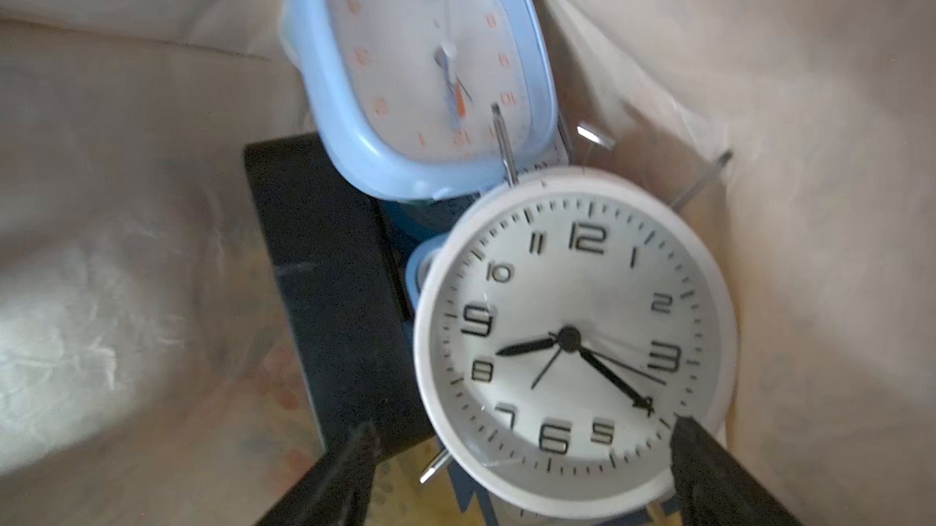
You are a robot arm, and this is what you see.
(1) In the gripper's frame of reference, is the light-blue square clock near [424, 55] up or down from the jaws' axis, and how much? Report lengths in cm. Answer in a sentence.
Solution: Move 8.3 cm up.
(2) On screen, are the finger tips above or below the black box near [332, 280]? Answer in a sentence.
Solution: The finger tips appear below the black box near [332, 280] in the image.
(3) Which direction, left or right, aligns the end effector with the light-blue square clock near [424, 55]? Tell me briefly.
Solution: Left.
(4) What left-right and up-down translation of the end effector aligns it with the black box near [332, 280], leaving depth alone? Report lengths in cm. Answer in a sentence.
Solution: Move 8.1 cm left and 0.1 cm up.
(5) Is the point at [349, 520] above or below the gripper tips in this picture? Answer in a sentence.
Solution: The point at [349, 520] appears below the gripper tips in the picture.
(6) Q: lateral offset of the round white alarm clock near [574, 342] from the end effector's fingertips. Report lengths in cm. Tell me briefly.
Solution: About 1.9 cm right, I think.
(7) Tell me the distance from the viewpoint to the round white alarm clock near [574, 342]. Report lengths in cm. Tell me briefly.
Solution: Somewhere near 12.6 cm.
